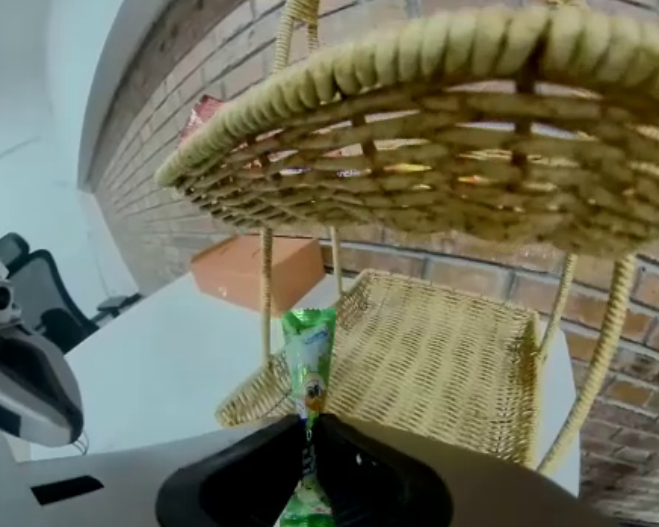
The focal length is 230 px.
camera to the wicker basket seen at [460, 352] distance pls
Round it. 21 cm, roughly.
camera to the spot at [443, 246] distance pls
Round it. 31 cm, roughly.
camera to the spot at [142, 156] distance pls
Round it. 70 cm, roughly.
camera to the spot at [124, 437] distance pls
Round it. 16 cm, roughly.
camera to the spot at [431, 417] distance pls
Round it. 16 cm, roughly.
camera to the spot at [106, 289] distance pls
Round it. 188 cm, roughly.
